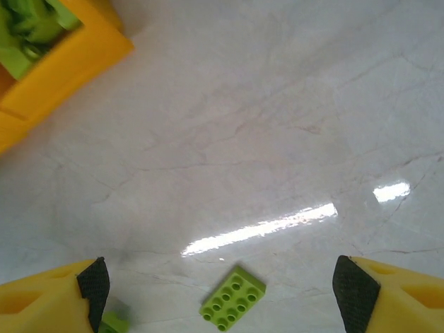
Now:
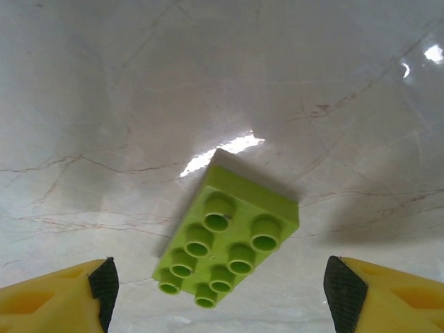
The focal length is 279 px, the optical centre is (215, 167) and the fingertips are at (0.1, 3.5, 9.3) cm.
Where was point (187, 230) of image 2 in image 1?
[223, 289]
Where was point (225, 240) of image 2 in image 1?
[236, 296]
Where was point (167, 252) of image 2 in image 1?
[210, 300]
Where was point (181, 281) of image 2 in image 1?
[213, 314]
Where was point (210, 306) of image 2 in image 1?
[224, 330]
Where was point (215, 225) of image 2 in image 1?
[235, 288]
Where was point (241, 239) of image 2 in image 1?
[243, 296]
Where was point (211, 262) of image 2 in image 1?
[228, 306]
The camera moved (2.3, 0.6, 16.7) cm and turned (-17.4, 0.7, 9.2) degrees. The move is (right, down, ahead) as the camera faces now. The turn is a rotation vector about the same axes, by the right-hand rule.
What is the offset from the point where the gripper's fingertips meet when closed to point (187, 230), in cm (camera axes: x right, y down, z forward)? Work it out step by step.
In image 1: (223, 289)
Lens distortion: small
Corrected for the turn = (223, 289) rotated by (17.4, -0.7, -9.2) degrees = (230, 195)
Disparity in x = 230 − 187 = 43 px
Pixels from centre = 230 − 215 = 15 px
Depth = (focal length × move right − pixels from centre × move ahead) ÷ disparity = (279 × 2.3 − 15 × 16.7) ÷ 43 = (641.7 − 250.5) ÷ 43 = 391.2 ÷ 43 = 9.1 cm
Right of the camera = (x − centre x) × depth ÷ focal length = (187 − 215) × 9.1 ÷ 279 = -0.9 cm
Down from the camera = (y − centre y) × depth ÷ focal length = (230 − 167) × 9.1 ÷ 279 = 2.1 cm
Offset = (right, down, depth) − fingertips = (-0.9, 2.1, 9.1) − (0.1, 3.5, 9.3) = (-1.0, -1.4, -0.2) cm
Between the fingers? maybe
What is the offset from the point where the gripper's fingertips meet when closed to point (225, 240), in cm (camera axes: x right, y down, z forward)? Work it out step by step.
In image 1: (236, 296)
Lens distortion: small
Corrected for the turn = (236, 296) rotated by (17.4, -0.7, -9.2) degrees = (243, 199)
Disparity in y = 199 − 240 = -41 px
Pixels from centre = 199 − 167 = 32 px
Depth = (focal length × move down − pixels from centre × move ahead) ÷ disparity = (279 × 0.6 − 32 × 16.7) ÷ (-41) = (167.4 − 534.4) ÷ (-41) = -367 ÷ (-41) = 9.0 cm
Right of the camera = (x − centre x) × depth ÷ focal length = (225 − 215) × 9.0 ÷ 279 = 0.3 cm
Down from the camera = (y − centre y) × depth ÷ focal length = (240 − 167) × 9.0 ÷ 279 = 2.4 cm
Offset = (right, down, depth) − fingertips = (0.3, 2.4, 9.0) − (0.1, 3.5, 9.3) = (0.2, -1.1, -0.3) cm
Between the fingers? maybe
